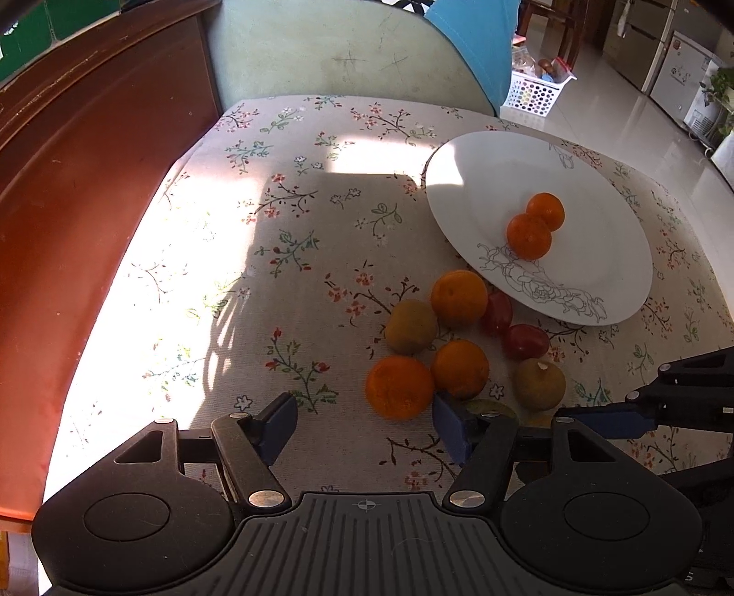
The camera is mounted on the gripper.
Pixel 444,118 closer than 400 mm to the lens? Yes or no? yes
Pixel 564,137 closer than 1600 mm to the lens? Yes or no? yes
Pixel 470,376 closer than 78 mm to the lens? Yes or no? no
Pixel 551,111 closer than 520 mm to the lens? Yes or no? no
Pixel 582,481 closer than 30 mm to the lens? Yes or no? no
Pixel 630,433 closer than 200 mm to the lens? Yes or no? yes
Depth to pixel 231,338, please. 189 mm
